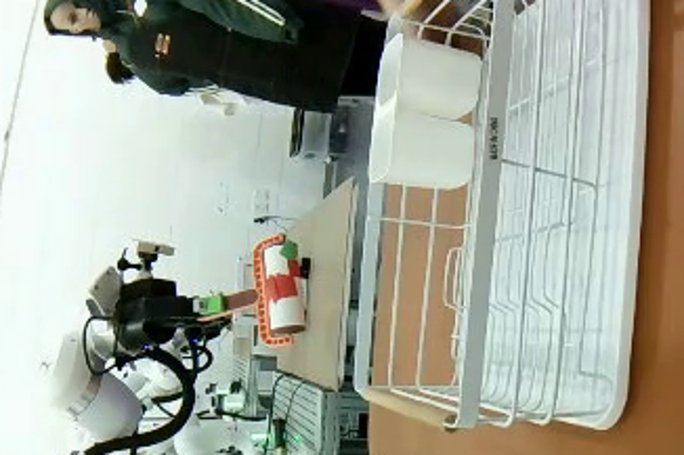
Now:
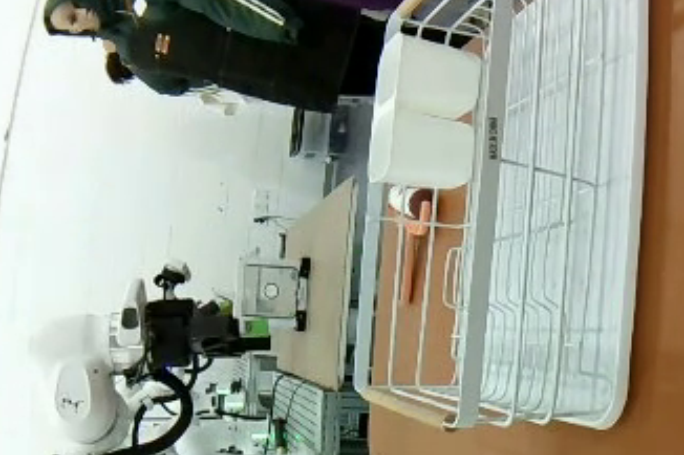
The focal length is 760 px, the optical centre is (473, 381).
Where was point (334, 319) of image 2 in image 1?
[334, 320]
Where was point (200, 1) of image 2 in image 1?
[200, 1]
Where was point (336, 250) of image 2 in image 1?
[336, 250]
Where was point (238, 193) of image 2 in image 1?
[238, 194]
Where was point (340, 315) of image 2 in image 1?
[340, 315]
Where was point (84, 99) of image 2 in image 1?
[85, 99]
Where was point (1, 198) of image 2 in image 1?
[0, 198]
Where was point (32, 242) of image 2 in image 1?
[32, 242]
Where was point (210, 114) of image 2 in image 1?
[210, 114]
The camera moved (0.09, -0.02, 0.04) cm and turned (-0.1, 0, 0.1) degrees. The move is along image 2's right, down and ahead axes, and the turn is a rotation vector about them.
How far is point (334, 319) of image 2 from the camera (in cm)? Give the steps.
In image 1: (334, 320)
Lens distortion: small
Corrected for the turn = (334, 320) rotated by (0.1, 0, -0.1) degrees = (334, 319)
Disparity in x = 334 - 334 = 0 px, too small to triangulate
Depth ~ 218.5 cm
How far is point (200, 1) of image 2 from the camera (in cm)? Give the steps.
In image 1: (200, 1)
Lens distortion: too large to triangulate
Depth ~ 208.1 cm
